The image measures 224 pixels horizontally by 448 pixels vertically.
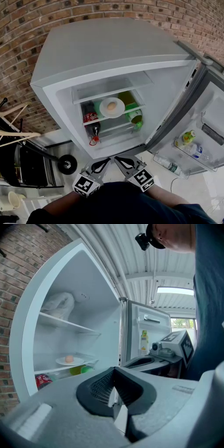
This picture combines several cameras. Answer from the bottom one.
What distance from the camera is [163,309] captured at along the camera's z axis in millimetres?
2293

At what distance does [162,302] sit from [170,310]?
583 mm

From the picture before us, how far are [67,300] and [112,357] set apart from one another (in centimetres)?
45.3

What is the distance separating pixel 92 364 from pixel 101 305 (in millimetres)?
472

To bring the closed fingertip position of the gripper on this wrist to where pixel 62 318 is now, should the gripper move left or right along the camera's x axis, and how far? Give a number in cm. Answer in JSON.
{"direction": "left", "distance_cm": 30.7}

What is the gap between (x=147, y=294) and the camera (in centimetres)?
186.2

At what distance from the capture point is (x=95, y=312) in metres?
0.56

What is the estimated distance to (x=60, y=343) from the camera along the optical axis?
18.37 inches

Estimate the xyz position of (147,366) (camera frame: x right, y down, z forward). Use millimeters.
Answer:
(67, 60, 111)

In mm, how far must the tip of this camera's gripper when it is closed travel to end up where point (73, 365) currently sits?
279

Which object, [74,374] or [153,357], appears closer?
[153,357]

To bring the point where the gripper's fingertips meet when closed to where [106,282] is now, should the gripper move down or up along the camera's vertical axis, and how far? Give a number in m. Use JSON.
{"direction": "up", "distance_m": 0.322}

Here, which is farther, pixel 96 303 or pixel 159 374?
pixel 96 303

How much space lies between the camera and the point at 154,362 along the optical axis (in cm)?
11.9

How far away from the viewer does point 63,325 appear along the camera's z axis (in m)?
0.35

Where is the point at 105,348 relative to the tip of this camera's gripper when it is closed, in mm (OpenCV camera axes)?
(-65, 42, 369)

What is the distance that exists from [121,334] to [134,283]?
195.7cm

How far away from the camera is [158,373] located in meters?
0.11

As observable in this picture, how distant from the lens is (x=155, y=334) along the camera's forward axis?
1.487ft

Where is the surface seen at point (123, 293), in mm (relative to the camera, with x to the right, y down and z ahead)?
(309, -1220, 1691)

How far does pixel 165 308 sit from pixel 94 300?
3.23 metres

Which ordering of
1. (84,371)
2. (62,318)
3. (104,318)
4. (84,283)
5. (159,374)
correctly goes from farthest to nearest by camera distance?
1. (104,318)
2. (84,371)
3. (62,318)
4. (84,283)
5. (159,374)

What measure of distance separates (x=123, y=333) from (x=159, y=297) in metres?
2.55

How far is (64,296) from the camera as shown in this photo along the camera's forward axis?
0.28 metres

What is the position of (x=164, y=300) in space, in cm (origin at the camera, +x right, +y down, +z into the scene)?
(200.8, -136.6, 191.7)

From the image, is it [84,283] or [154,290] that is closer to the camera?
[84,283]

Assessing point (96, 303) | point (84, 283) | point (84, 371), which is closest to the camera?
point (84, 283)
